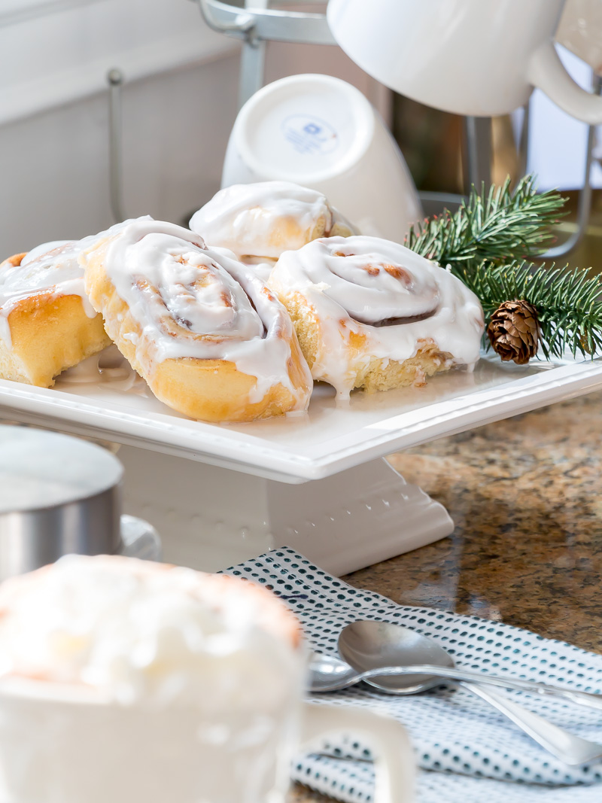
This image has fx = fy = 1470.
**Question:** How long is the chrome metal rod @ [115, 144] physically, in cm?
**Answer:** 9.8 cm

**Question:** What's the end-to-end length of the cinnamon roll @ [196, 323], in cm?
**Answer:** 9.9 cm

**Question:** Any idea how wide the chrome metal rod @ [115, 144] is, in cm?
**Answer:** 0.8 cm

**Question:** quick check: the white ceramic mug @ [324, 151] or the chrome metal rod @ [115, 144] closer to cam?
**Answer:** The white ceramic mug

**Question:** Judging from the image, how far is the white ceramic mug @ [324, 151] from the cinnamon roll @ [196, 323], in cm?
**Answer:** 25.2 cm

